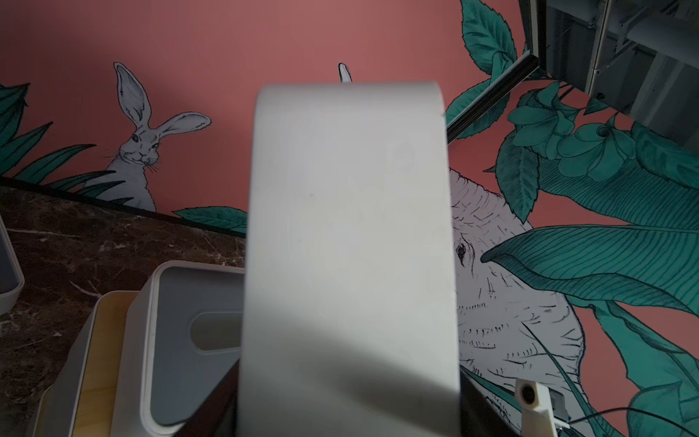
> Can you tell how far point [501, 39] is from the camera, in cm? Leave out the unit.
65.9
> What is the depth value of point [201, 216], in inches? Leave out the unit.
27.4
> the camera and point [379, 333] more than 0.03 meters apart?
Yes.
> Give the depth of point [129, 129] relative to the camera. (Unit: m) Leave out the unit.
0.473
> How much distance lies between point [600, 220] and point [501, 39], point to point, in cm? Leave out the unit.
48.9
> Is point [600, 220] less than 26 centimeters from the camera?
No.
